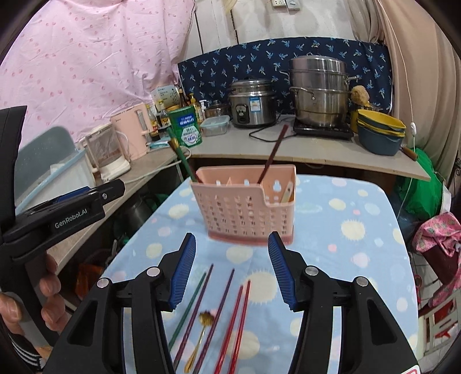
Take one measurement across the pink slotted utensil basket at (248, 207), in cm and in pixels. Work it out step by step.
True size ≈ 15.9 cm
Edge pixels: (243, 165), (244, 243)
Size in pixels = sqrt((244 - 243)^2 + (243 - 165)^2) = 78 px
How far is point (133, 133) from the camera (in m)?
0.692
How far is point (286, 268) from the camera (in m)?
0.082
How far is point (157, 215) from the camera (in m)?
0.493
